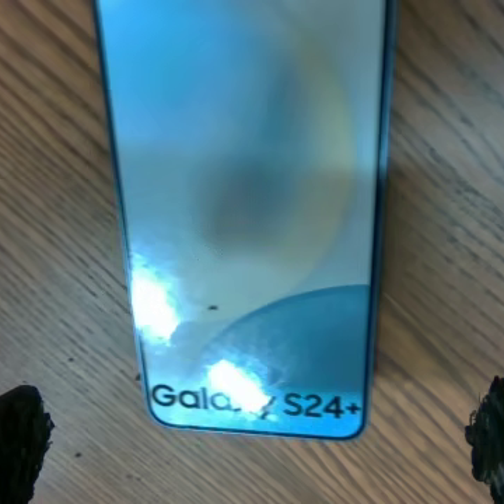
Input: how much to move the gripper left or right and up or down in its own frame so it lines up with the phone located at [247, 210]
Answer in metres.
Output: left by 0.005, then up by 0.027
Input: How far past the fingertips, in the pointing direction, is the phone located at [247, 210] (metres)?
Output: 0.048
